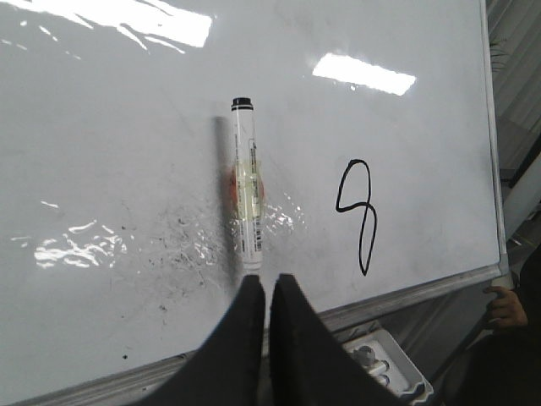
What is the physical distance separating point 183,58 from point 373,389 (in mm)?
261

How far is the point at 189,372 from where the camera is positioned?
69 mm

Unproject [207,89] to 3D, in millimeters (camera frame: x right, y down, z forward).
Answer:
(-45, -69, 297)

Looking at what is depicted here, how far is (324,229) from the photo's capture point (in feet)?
1.229

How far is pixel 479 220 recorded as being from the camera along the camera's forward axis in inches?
23.41

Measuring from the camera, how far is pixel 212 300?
29.1cm

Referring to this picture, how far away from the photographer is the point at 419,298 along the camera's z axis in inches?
18.31

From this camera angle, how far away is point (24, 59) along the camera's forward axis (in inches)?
8.69

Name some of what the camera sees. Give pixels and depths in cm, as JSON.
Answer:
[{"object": "marker", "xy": [247, 185], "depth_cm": 29.4}, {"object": "whiteboard", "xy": [101, 128], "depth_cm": 24.7}]

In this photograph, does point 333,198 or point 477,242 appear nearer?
point 333,198

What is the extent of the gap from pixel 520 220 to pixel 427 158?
0.253 m

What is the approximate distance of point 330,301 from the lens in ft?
1.228

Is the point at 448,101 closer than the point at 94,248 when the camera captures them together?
No

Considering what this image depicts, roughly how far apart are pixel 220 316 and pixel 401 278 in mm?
238

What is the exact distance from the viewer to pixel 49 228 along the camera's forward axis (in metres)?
0.225

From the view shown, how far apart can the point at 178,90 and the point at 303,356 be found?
0.780 feet

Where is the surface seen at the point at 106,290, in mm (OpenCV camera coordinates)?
(-95, 61, 243)
